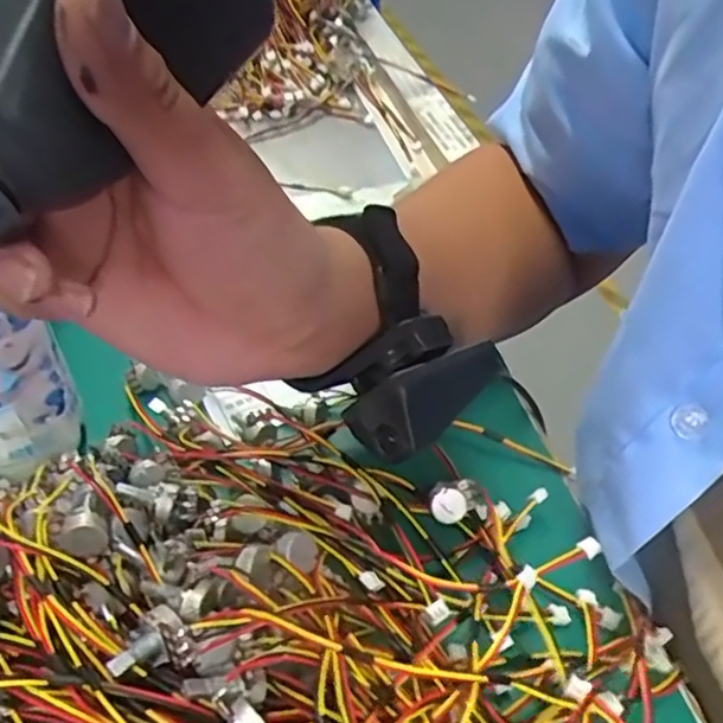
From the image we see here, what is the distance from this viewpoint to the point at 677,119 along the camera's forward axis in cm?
25.9

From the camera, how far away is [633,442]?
0.823ft

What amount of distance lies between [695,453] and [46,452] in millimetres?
278

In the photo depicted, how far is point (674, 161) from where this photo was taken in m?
0.263

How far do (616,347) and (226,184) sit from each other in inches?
5.70

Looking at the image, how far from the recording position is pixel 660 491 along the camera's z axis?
0.247 m

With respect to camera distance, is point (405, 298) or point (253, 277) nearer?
point (253, 277)

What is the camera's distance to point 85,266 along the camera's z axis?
0.239 metres

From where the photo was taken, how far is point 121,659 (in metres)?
0.231

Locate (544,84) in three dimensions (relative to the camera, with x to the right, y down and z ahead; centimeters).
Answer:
(8.6, -13.0, 34.8)

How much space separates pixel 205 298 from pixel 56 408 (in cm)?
16.0

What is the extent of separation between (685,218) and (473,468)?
16.9 cm

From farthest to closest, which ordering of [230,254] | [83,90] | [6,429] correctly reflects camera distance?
[6,429], [230,254], [83,90]

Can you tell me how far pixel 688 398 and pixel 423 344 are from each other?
3.61 inches

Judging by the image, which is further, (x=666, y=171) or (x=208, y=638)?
(x=666, y=171)

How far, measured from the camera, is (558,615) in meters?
0.299

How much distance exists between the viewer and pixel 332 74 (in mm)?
653

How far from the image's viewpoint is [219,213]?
8.05 inches

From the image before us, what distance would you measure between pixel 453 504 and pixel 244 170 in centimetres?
17.7

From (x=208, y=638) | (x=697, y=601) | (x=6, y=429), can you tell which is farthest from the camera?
(x=6, y=429)

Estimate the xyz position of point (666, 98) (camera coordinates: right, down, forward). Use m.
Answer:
(0.109, -0.094, 0.265)

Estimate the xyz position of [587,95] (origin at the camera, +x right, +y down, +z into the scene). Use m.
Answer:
(0.099, -0.117, 0.324)

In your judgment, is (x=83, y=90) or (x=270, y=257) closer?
(x=83, y=90)
